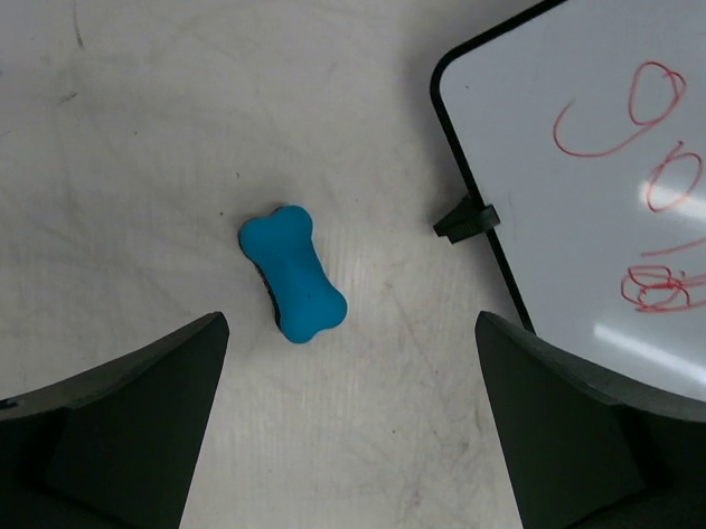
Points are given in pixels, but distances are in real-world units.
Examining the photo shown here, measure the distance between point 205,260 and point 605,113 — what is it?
22.8 cm

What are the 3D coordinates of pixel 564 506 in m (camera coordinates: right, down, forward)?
(0.043, 0.049, 0.088)

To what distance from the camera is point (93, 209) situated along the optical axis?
0.22 metres

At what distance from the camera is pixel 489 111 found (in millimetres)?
243

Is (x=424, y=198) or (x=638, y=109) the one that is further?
(x=424, y=198)

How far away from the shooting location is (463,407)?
0.31 metres

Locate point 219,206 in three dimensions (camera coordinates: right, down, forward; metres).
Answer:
(-0.073, -0.032, 0.240)

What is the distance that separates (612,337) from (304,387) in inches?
7.75

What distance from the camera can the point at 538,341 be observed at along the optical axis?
11.5 cm

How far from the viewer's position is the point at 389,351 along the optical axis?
11.15 inches

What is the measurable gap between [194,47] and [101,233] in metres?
0.11

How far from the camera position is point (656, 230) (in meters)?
0.25

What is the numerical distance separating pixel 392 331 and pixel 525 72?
0.549 feet

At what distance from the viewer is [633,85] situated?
0.733 ft

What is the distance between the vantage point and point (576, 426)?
8.3 cm

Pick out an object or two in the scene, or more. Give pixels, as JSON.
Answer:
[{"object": "small blue bow-tie-shaped eraser", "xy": [293, 274]}]

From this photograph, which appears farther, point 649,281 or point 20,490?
point 649,281

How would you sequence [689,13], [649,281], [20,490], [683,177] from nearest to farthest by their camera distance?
1. [20,490]
2. [689,13]
3. [683,177]
4. [649,281]
